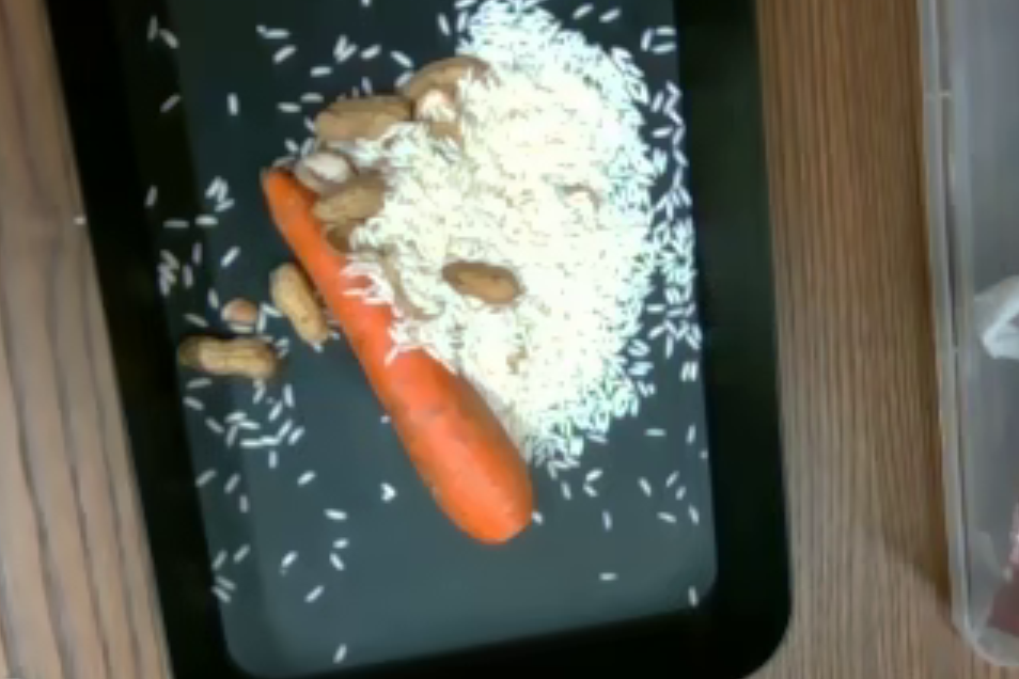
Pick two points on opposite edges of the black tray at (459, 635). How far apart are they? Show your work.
Physical size ≈ 20.5 cm
Opposite edges: (105, 309), (767, 258)
Size in the image = √((767 − 105)² + (309 − 258)²) = 664 px
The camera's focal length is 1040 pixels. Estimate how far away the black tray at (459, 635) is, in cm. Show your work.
Distance = focal length × physical size / size in the image = 1040 × 20.5 / 664 = 32.1 cm
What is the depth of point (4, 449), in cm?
31.0
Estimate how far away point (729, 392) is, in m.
0.345
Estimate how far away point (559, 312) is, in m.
0.323
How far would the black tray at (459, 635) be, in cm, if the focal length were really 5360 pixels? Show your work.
Distance = focal length × physical size / size in the image = 5360 × 20.5 / 664 = 165.5 cm
